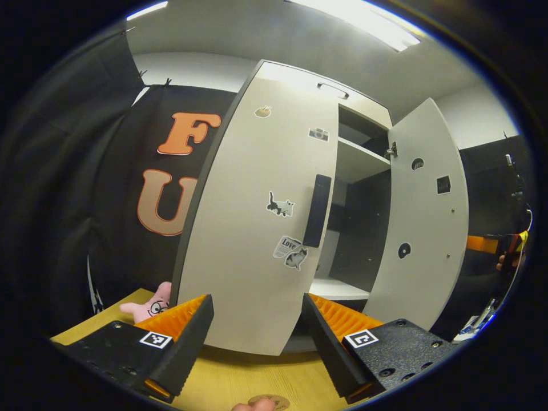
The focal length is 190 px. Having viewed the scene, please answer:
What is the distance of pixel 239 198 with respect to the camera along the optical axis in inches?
13.22

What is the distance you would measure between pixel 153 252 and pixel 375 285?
2.754 feet

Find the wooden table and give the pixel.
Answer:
[237, 380]

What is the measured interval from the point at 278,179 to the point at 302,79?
42.4cm

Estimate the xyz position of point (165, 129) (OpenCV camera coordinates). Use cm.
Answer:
(-53.8, -44.5, 73.1)

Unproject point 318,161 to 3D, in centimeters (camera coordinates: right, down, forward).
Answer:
(10.2, -11.3, 39.3)

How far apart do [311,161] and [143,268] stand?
2.713ft

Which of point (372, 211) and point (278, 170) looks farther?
point (372, 211)

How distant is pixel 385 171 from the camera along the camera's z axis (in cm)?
51.6

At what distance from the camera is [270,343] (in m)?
0.296

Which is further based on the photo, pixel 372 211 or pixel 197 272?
pixel 372 211

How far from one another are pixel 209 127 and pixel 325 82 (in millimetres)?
593

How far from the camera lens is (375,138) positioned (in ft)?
1.903

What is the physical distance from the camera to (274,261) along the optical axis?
0.332 m

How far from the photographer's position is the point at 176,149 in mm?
728

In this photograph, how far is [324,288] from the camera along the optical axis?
1.450ft

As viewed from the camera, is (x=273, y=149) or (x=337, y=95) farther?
(x=337, y=95)

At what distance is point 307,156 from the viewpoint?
1.275 feet

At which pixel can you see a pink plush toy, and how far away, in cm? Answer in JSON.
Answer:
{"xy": [151, 305], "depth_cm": 32.4}
